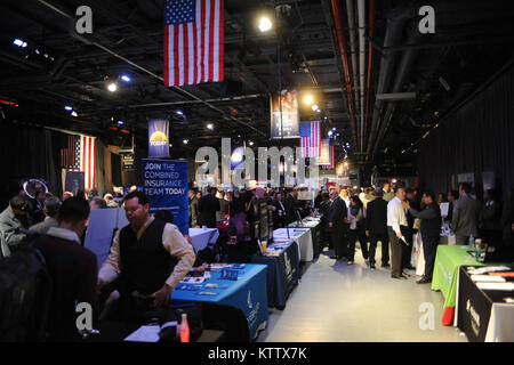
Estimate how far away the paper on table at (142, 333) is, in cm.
211.9
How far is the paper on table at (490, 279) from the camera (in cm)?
351.0
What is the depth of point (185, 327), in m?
1.943
